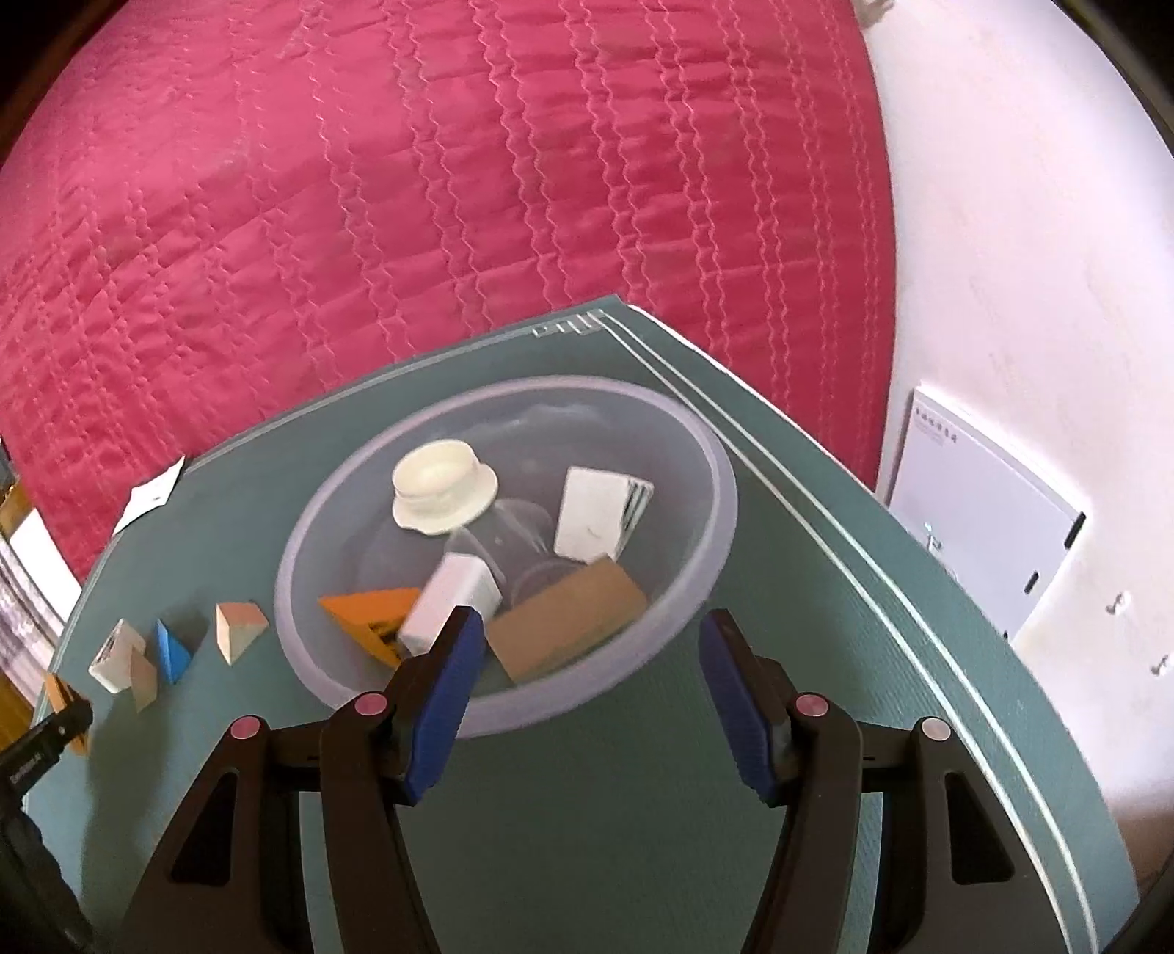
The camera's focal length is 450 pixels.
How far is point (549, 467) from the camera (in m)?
0.264
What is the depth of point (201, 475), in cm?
40.2
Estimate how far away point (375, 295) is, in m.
0.447
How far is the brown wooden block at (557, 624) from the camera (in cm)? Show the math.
Physical size: about 5.9 cm
Opposite edges: (499, 659), (633, 581)
Size in pixels = sqrt((633 - 499)^2 + (659 - 581)^2) = 155 px
Distance = focal length * physical size / size in pixels = 450 * 5.9 / 155 = 17.1 cm
